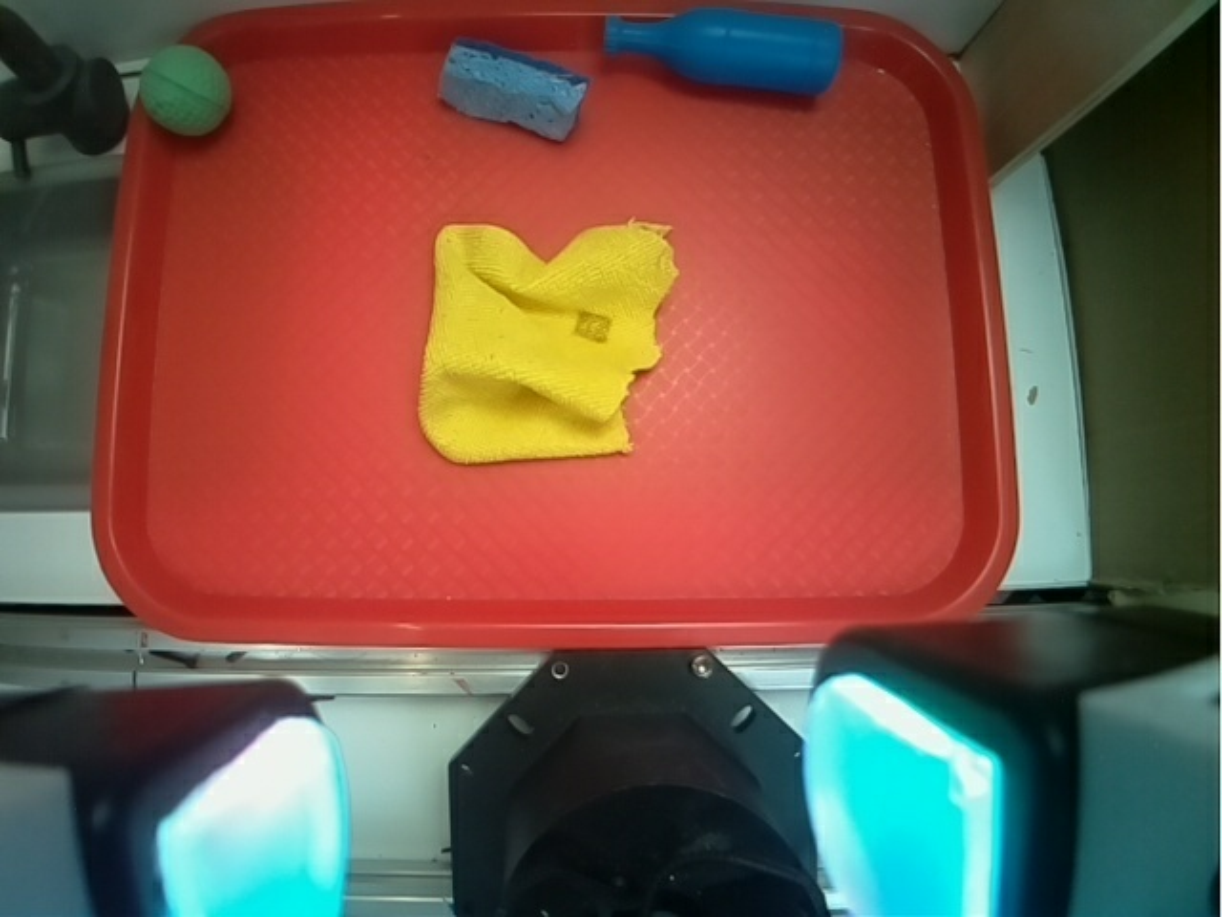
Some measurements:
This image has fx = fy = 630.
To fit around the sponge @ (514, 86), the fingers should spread 3 cm.
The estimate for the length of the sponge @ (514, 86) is 7 cm.
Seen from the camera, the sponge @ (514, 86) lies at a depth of 29 cm.
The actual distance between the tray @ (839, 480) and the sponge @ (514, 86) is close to 24 cm.
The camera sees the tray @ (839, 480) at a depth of 29 cm.
